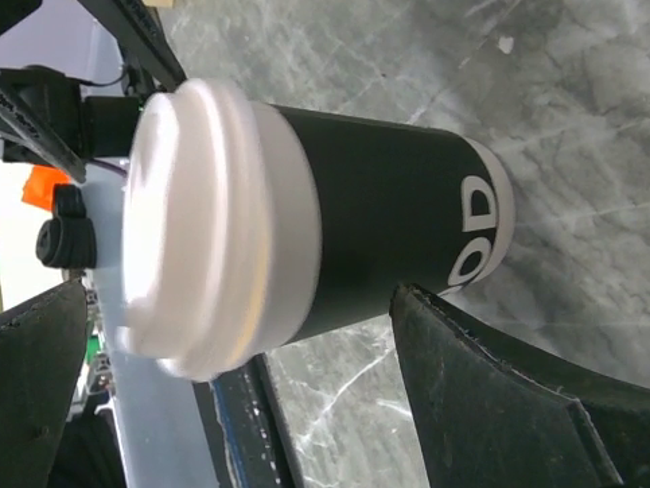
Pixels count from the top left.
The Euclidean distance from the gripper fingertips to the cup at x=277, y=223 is 3 cm.
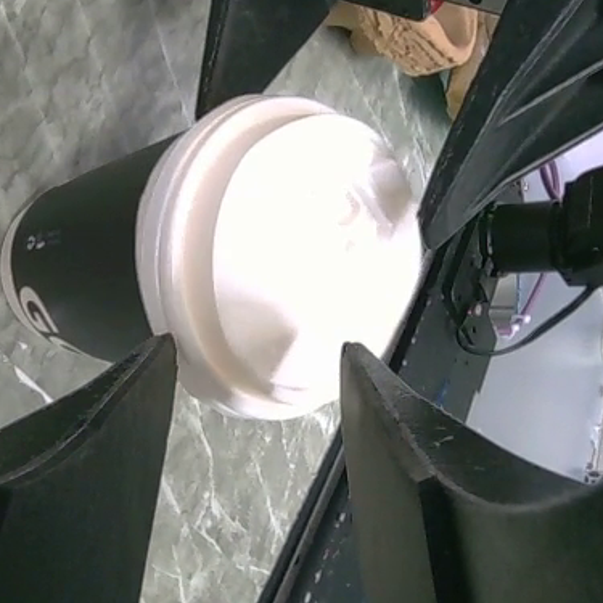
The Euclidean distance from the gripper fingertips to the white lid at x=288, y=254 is 3 cm.
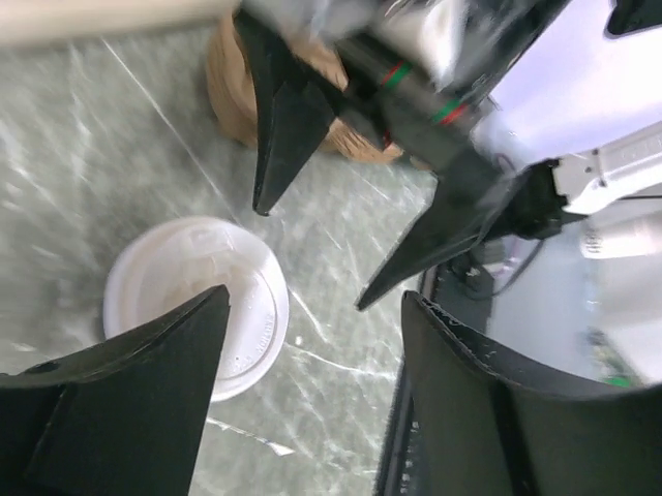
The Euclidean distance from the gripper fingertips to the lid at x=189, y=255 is 7 cm.
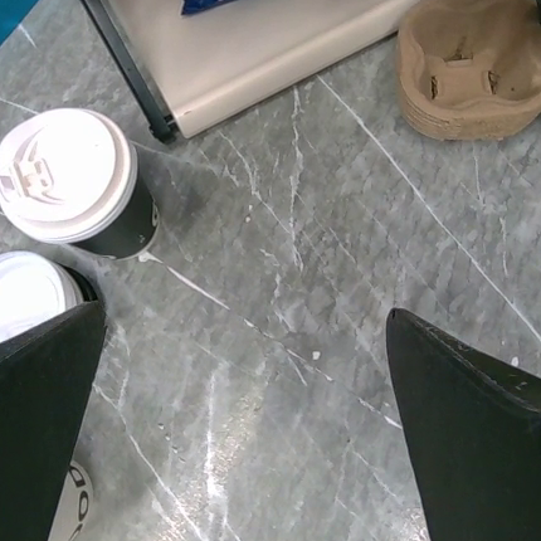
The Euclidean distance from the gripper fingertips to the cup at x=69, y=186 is 20 cm.
